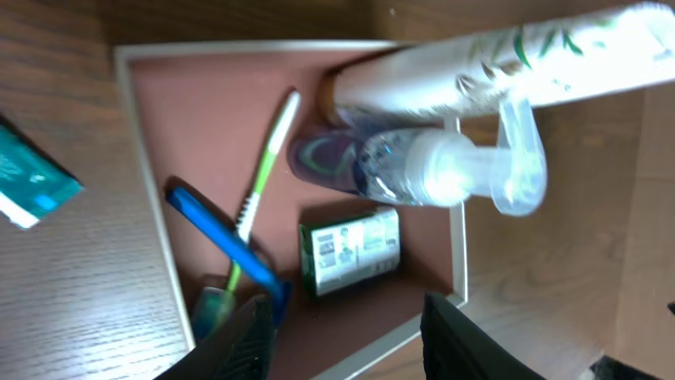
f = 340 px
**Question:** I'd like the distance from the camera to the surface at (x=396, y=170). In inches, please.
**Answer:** Close to 7.3 in.

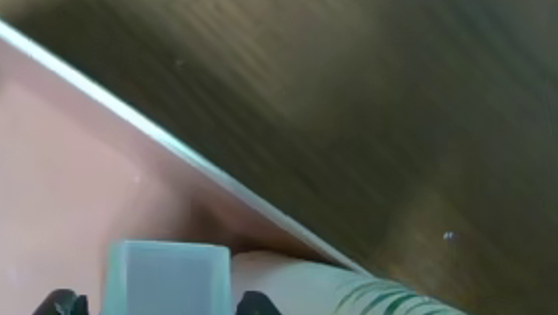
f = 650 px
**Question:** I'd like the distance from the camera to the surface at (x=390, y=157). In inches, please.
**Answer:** Close to 12.1 in.

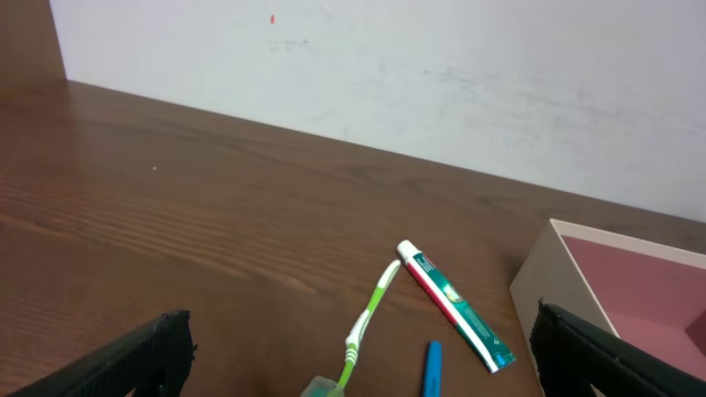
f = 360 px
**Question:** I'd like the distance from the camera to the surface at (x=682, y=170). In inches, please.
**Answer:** Close to 22.9 in.

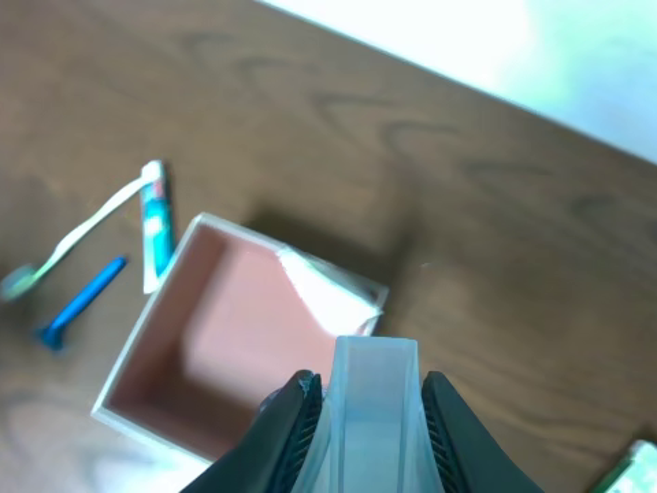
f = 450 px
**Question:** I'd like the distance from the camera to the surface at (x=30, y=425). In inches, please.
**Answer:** Close to 19.0 in.

